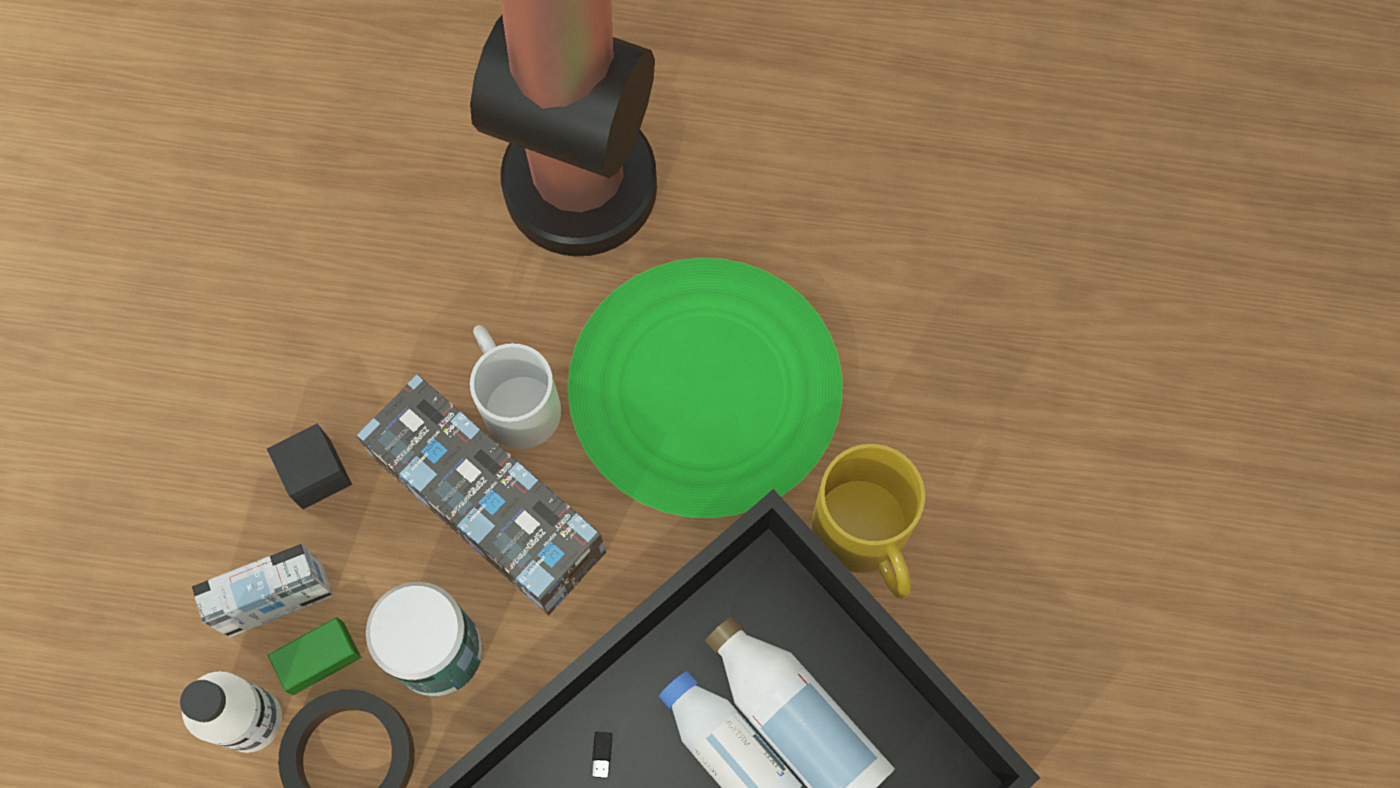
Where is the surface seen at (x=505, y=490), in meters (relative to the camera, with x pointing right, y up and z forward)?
(-0.157, -0.078, 1.220)

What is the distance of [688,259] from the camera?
1.341m

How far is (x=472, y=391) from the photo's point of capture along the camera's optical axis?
1.236 metres

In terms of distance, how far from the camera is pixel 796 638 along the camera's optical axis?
49.13 inches

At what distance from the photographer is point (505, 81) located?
117.0 centimetres

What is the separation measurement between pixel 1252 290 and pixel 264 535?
88.7 cm

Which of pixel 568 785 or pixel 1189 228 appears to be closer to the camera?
pixel 568 785

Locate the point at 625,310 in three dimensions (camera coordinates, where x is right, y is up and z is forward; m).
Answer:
(-0.065, 0.073, 1.330)

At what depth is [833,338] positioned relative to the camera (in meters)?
1.334

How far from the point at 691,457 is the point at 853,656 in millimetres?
216

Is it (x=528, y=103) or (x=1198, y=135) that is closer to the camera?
(x=528, y=103)

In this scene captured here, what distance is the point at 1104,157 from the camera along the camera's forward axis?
1.389 m

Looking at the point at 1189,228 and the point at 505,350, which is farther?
the point at 1189,228

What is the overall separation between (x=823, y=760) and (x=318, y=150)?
28.08 inches

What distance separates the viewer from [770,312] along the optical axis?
1.331 metres

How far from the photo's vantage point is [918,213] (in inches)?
54.02

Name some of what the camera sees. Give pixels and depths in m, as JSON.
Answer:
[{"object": "bottle", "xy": [796, 713], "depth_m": 1.170}, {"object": "mug", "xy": [870, 511], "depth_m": 1.281}]

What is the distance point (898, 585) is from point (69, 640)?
68.2cm
